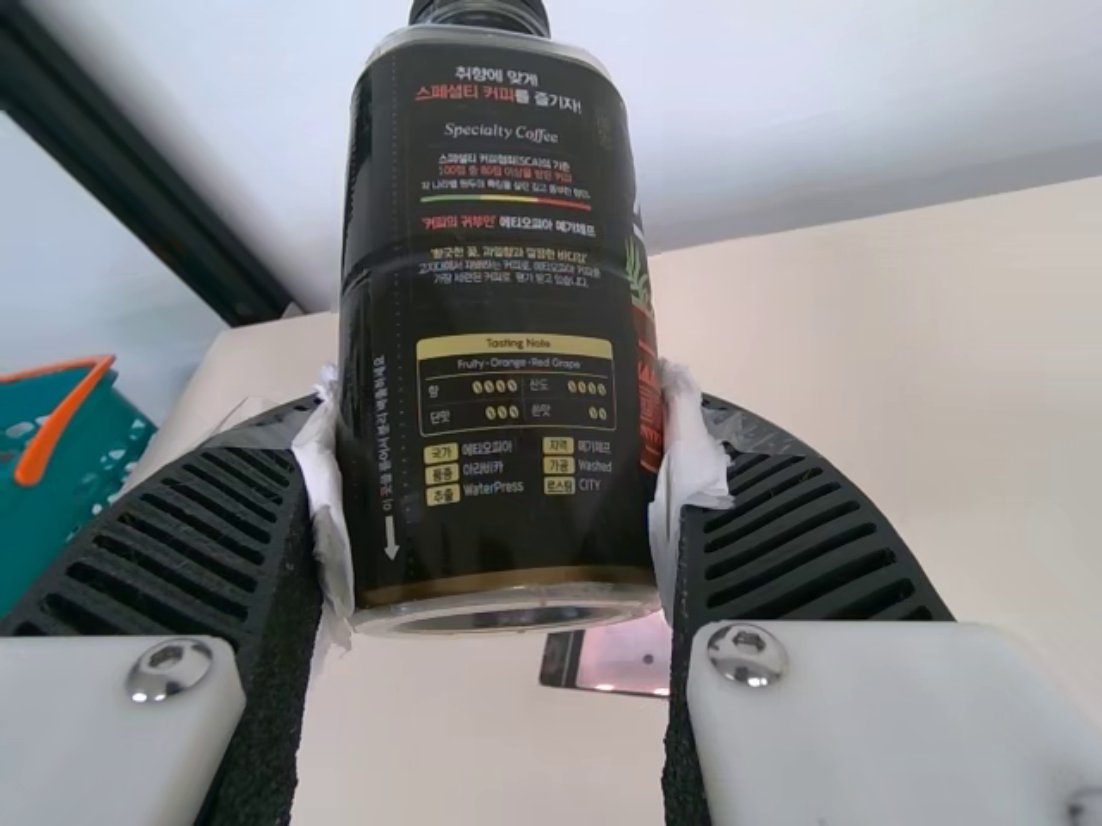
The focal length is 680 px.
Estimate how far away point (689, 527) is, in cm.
8.7
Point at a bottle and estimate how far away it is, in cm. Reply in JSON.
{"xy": [491, 310], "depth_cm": 9.9}
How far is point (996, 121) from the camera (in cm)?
33.1
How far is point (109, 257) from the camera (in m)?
0.572
